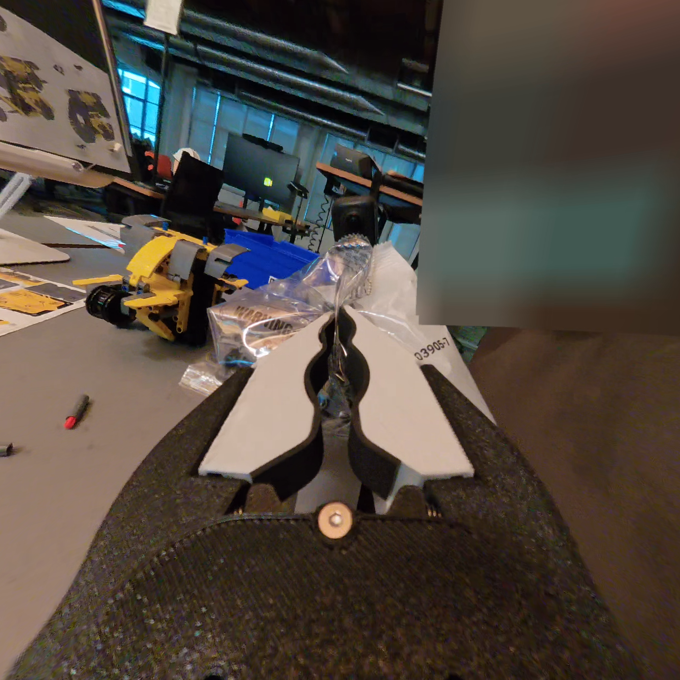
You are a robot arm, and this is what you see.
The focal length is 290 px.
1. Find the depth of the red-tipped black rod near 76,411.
around 0.205 meters
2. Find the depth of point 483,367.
around 0.275 meters
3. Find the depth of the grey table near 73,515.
around 0.156 meters
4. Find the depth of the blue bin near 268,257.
around 0.592 meters
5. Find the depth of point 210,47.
around 4.786 meters
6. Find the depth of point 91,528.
around 0.153 meters
